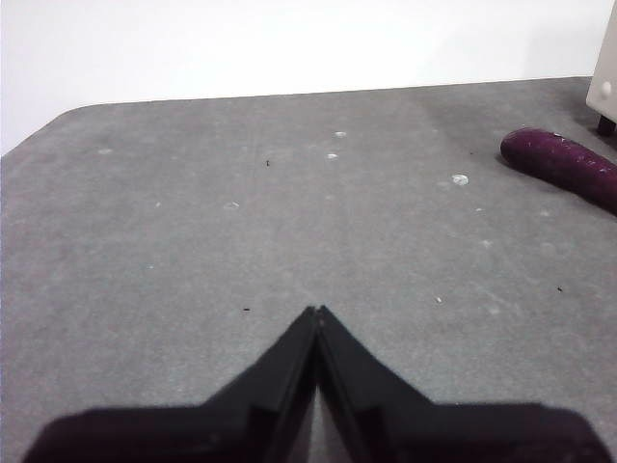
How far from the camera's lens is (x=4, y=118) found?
0.720m

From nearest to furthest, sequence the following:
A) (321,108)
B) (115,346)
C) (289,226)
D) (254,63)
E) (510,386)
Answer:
(510,386)
(115,346)
(289,226)
(321,108)
(254,63)

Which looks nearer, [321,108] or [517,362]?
[517,362]

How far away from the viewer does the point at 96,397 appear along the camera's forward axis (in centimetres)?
24.7

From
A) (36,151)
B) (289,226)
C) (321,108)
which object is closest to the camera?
(289,226)

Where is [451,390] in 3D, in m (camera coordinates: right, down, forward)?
(0.075, 0.087, 0.242)

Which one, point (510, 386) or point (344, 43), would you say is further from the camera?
point (344, 43)

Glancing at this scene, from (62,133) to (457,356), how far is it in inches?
23.61

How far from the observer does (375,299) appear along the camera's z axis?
1.000 ft

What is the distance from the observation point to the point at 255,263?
0.344 meters

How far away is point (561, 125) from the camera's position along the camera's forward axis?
0.554 metres

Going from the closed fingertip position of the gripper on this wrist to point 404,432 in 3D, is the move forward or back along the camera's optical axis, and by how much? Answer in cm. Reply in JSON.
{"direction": "back", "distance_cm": 7.1}

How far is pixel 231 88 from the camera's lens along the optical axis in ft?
2.373

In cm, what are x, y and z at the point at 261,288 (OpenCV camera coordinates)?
(-3.9, 4.2, 32.0)

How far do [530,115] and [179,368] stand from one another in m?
0.547

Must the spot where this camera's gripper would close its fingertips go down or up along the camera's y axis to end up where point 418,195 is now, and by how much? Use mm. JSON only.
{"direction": "up", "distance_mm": 65}

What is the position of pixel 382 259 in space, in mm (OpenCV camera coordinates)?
(52, 22, 342)

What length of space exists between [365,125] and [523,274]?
1.077 ft

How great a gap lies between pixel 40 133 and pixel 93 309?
0.431m

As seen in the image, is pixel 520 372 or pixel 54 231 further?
pixel 54 231

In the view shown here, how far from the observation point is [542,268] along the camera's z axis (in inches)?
12.77

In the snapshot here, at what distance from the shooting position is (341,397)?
82mm

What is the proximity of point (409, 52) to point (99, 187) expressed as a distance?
1.669 feet

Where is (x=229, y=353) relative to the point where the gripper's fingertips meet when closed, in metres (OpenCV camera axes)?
(-0.054, 0.045, 0.147)

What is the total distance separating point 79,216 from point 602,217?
1.542 ft

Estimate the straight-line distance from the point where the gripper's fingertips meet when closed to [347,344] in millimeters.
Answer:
21

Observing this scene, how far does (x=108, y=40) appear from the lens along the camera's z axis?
67.5 cm
